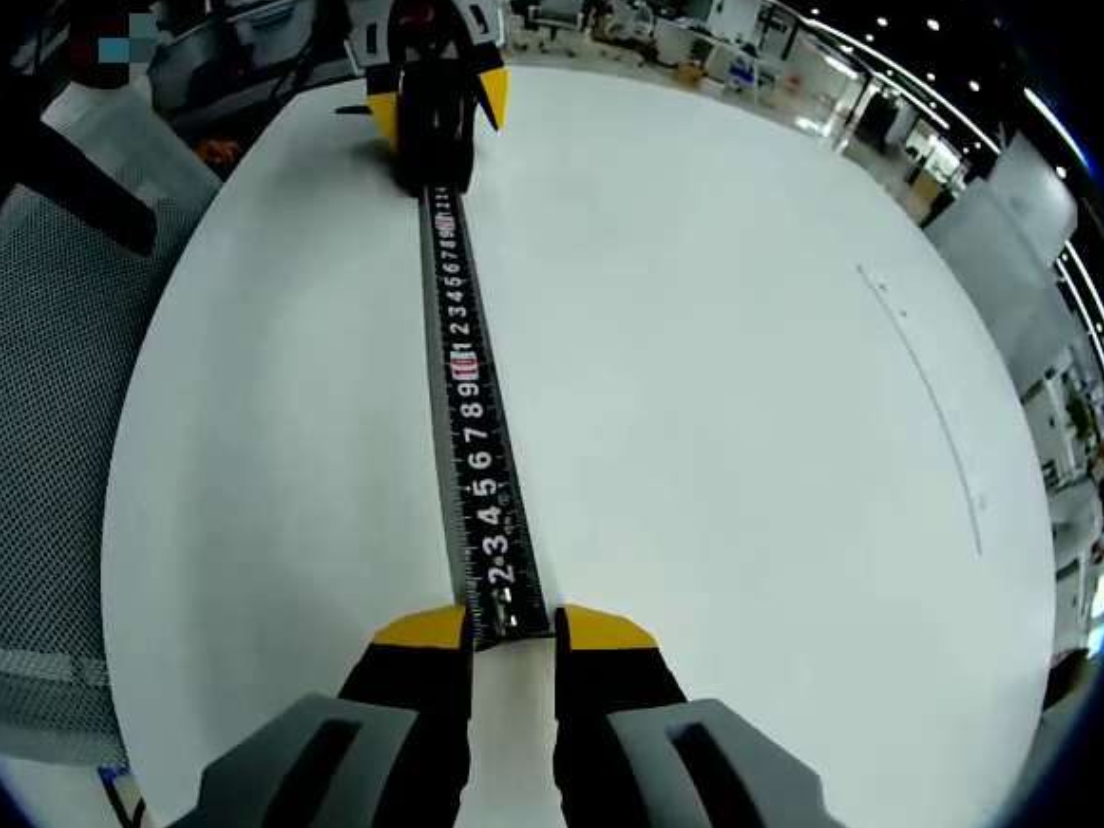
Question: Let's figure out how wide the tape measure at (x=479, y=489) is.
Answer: roughly 26 mm

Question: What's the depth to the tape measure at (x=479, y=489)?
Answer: Close to 135 mm.

